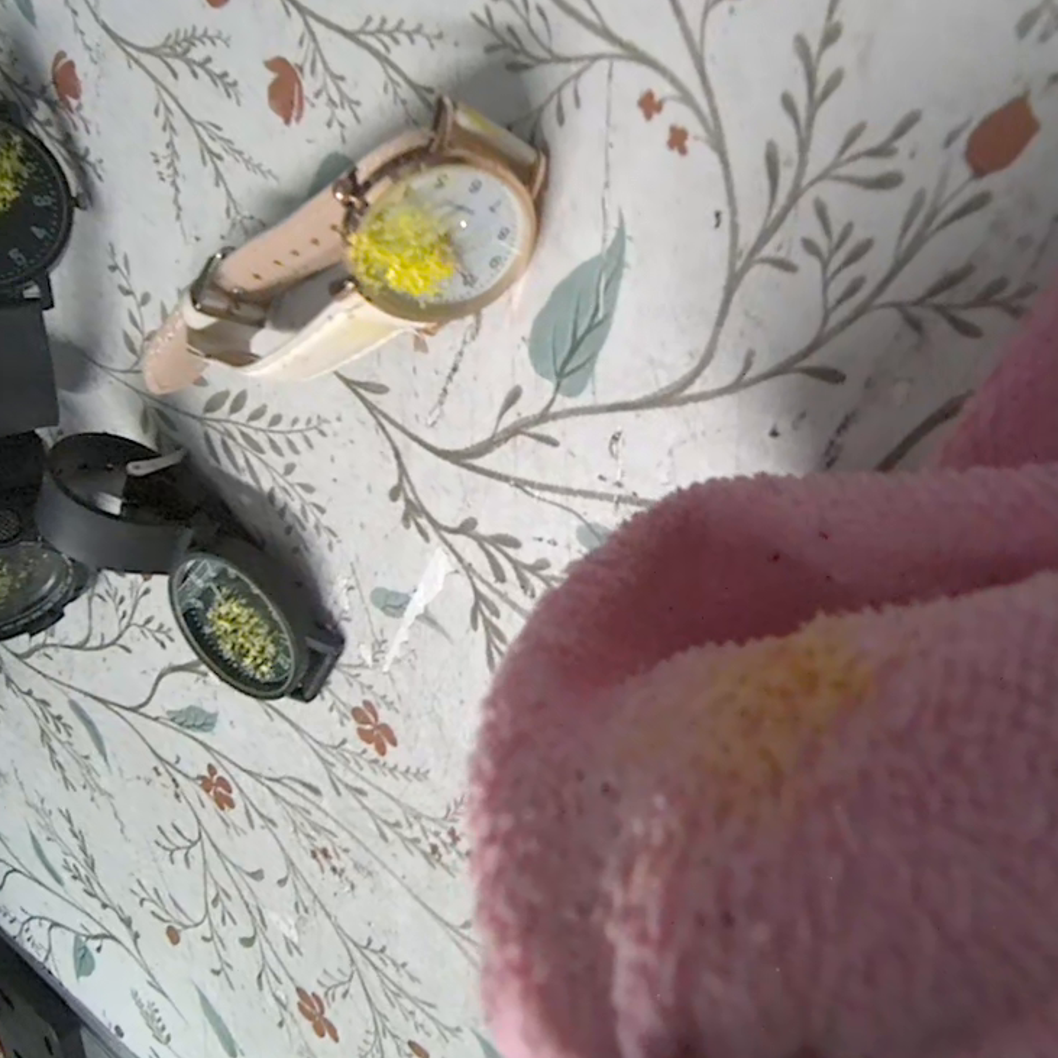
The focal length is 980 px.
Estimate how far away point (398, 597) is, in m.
0.219
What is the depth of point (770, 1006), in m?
0.069
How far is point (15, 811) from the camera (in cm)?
39.6
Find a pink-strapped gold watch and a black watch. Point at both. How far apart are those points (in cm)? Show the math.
Pink-strapped gold watch: at (423, 222), depth: about 15.4 cm
Black watch: at (259, 633), depth: about 23.2 cm
Gap across the image: about 9.3 cm
Depth gap = 23.2 - 15.4 = 7.8 cm
Total distance = sqrt(gap across the image^2 + depth gap^2) = sqrt(9.3^2 + 7.8^2) = 12.1 cm
